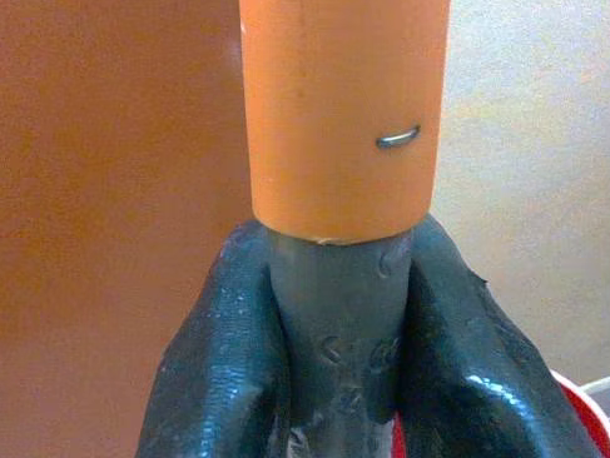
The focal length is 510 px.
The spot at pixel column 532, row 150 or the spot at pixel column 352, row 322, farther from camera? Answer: spot at pixel column 532, row 150
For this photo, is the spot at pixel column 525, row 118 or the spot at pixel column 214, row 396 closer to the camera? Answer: spot at pixel column 214, row 396
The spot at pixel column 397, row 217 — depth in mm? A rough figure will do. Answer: 61
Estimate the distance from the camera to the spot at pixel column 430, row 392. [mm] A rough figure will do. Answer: 65
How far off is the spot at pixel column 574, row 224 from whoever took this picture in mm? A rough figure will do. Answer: 686
